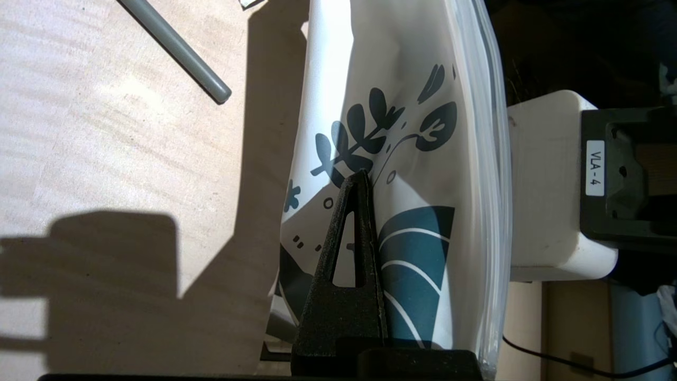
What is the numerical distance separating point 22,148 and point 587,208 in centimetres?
31.3

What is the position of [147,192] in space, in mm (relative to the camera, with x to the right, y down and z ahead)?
(-94, -2, 170)

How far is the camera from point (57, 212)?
14.9 cm

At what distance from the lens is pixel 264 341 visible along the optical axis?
0.198m

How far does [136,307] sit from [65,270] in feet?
0.110

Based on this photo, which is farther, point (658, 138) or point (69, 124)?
point (658, 138)

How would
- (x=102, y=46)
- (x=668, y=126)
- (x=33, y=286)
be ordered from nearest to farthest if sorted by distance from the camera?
(x=33, y=286), (x=102, y=46), (x=668, y=126)

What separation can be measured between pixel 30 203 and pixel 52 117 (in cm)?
3.9

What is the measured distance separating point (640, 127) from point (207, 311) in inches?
12.03

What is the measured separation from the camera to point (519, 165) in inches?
10.94

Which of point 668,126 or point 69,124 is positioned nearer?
point 69,124

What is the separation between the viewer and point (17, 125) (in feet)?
0.476

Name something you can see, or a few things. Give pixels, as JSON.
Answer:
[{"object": "printed sheet", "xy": [412, 159]}]

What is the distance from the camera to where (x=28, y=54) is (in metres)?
0.150

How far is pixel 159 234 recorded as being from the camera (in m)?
0.171

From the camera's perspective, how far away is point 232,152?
0.647ft

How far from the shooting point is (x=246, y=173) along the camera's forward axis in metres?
0.201

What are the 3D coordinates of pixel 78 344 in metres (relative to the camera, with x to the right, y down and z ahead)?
(-0.113, 0.065, 0.149)
